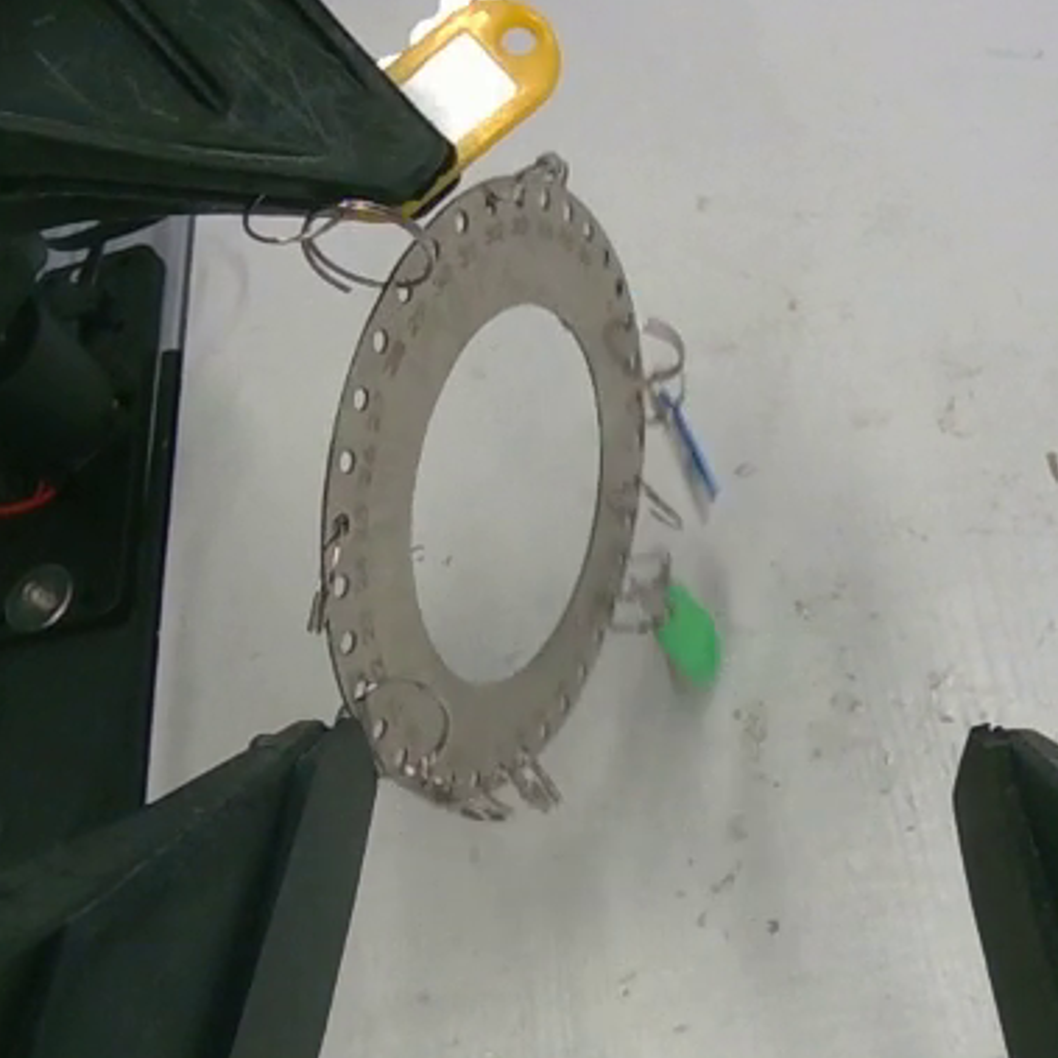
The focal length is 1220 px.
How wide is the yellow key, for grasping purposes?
approx. 27 mm
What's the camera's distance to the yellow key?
approx. 204 mm
